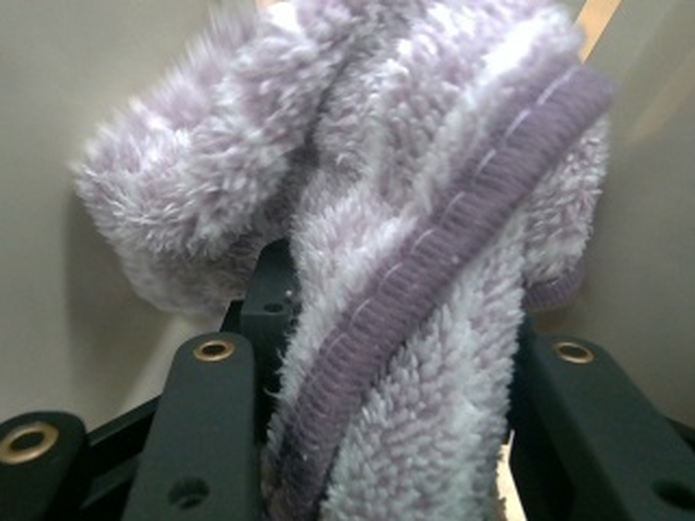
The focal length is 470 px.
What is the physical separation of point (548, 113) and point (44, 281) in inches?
5.94

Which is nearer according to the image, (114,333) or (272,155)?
(272,155)

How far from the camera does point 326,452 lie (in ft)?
0.24

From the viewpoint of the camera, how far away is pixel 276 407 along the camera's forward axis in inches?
3.04

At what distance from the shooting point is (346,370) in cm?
7.1

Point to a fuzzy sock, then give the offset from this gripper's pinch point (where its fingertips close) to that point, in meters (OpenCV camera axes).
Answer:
[411, 270], offset (0.006, -0.005, -0.043)

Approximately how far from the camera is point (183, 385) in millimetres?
64

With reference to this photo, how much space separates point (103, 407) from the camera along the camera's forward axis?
124 millimetres

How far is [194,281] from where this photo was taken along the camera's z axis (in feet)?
0.38

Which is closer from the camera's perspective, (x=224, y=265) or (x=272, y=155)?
(x=272, y=155)

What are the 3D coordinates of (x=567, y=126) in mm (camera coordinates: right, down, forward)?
(32, -19, 69)

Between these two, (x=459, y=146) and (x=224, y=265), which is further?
(x=224, y=265)

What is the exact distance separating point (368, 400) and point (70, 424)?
0.04m

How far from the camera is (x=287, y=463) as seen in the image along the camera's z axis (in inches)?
2.95

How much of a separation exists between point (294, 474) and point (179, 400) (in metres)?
0.03

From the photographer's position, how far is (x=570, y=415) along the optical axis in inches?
2.43

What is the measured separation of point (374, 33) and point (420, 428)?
0.07 m

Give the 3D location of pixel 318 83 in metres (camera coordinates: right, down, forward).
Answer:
(-0.005, -0.032, 0.085)
